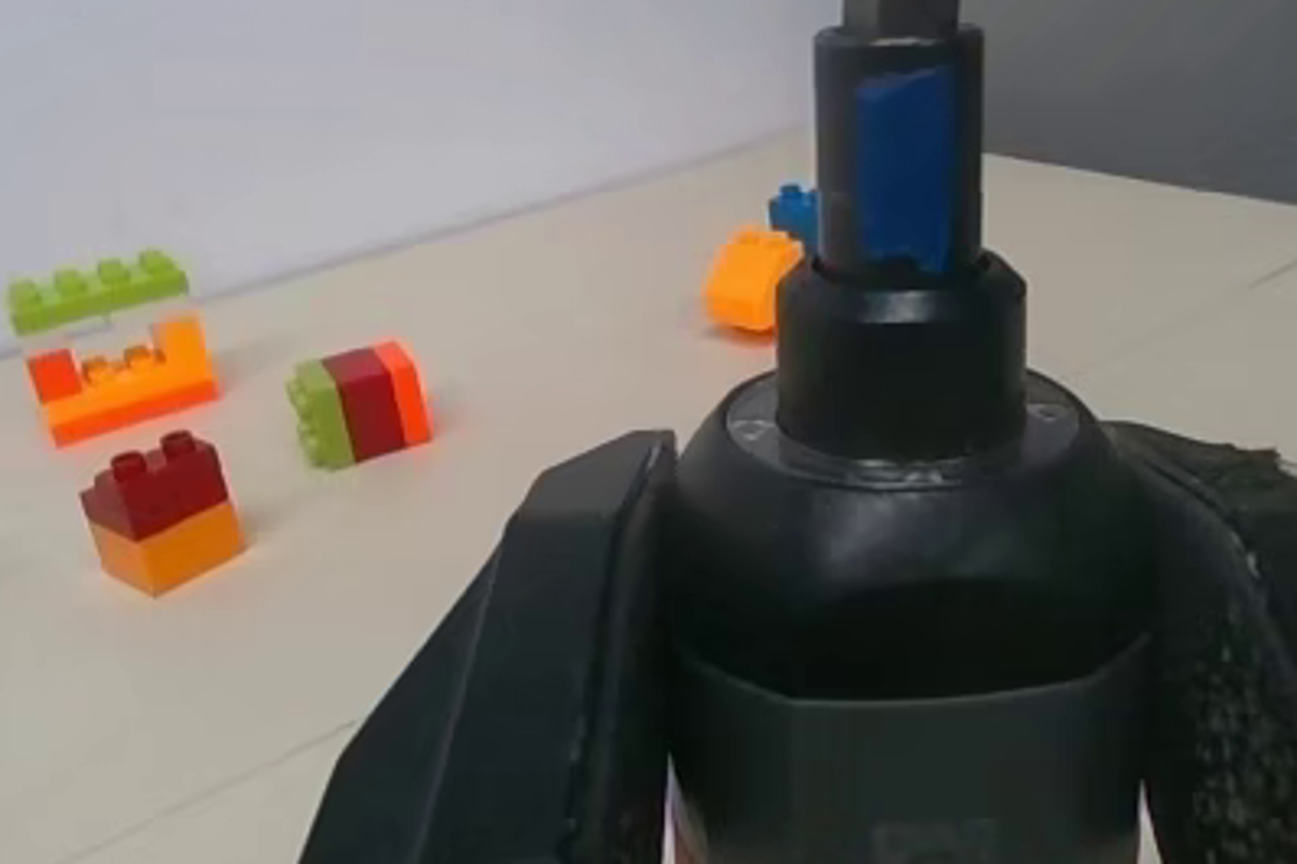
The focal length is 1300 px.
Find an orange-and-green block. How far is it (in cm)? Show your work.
Location: (356, 399)
Endpoints: (298, 421), (421, 389)
Span in the image = √((421 - 298)² + (421 - 389)²) = 127 px
Real span ≈ 4.2 cm
Distance = focal length × real span / span in the image = 1300 × 4.2 / 127 = 43.0 cm
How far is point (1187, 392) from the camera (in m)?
0.44
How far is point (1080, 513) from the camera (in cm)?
7.9
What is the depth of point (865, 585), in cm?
7.6
